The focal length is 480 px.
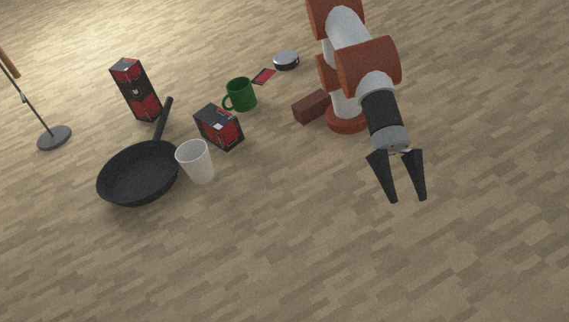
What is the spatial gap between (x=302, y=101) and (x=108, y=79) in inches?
33.50

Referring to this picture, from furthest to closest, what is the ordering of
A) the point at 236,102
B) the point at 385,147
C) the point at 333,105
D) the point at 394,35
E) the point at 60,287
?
1. the point at 394,35
2. the point at 236,102
3. the point at 333,105
4. the point at 60,287
5. the point at 385,147

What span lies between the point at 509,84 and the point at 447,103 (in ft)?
0.580

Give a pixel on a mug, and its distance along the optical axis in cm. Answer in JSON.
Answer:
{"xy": [242, 97], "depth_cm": 143.9}

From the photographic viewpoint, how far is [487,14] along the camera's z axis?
1559 mm

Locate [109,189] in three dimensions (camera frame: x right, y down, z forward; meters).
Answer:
(-0.483, 0.078, 1.344)

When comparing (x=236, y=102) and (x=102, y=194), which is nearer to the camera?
(x=102, y=194)

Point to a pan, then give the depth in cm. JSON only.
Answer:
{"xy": [141, 170], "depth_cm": 138.4}

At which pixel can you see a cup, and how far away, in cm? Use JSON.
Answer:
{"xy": [197, 167], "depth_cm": 123.4}

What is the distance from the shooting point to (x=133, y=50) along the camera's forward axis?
76.40 inches

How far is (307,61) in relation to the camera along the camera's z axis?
62.97 inches

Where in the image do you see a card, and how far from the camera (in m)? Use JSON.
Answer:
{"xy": [263, 76], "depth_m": 1.591}

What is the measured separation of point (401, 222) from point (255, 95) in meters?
0.645

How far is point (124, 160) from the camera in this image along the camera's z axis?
140.3 cm

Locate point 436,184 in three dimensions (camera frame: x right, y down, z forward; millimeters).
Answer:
(349, 54, 1109)

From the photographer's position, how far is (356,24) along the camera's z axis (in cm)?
98.5

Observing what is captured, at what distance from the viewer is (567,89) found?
4.043 feet

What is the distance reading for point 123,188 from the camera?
1.344 meters

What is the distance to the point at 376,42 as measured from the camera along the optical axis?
36.34 inches

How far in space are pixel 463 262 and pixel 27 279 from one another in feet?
3.313

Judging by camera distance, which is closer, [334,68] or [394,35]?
[334,68]
